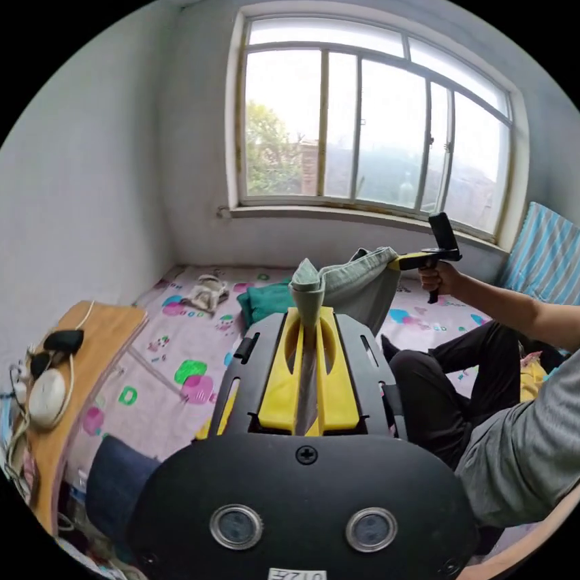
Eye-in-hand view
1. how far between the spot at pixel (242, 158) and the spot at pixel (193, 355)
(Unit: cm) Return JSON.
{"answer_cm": 164.1}
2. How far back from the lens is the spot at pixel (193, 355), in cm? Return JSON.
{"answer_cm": 98.0}
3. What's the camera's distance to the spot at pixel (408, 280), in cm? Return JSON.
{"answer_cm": 169.2}
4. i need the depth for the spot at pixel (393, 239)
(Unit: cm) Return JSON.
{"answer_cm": 149.9}
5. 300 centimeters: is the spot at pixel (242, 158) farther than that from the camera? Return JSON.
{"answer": false}
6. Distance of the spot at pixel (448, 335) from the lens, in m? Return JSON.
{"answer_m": 1.102}
